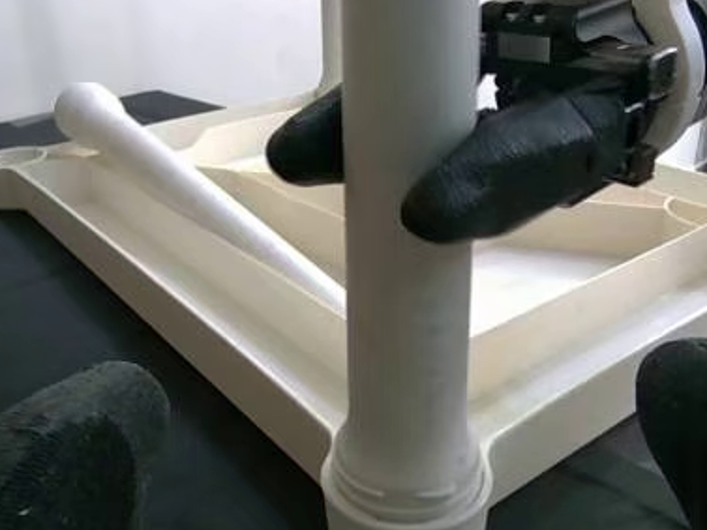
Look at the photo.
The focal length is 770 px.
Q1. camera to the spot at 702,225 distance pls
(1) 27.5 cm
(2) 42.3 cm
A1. 2

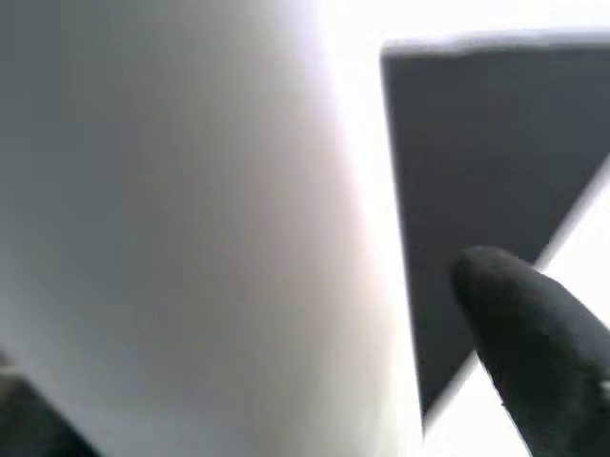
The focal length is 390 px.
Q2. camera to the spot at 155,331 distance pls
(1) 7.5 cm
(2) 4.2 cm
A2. 2

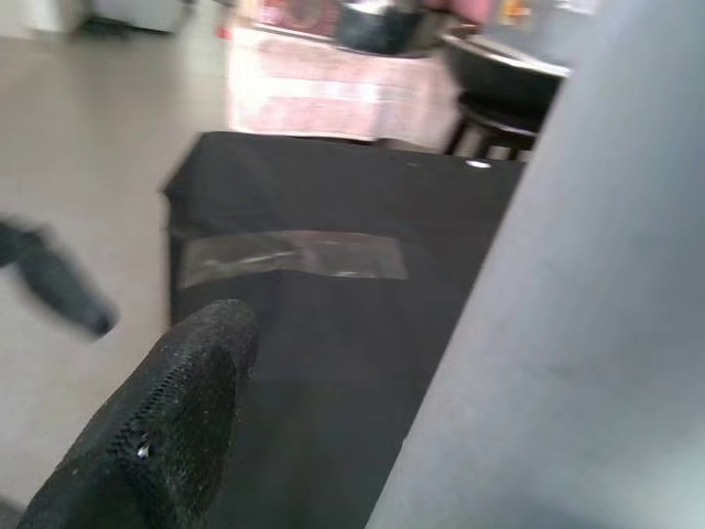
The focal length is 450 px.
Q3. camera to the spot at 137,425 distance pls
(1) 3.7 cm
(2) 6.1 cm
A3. 2

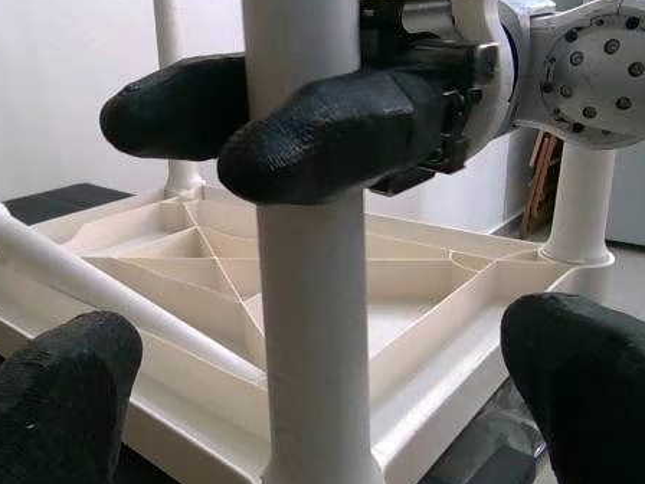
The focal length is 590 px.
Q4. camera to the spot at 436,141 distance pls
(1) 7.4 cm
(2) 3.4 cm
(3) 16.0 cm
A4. 3

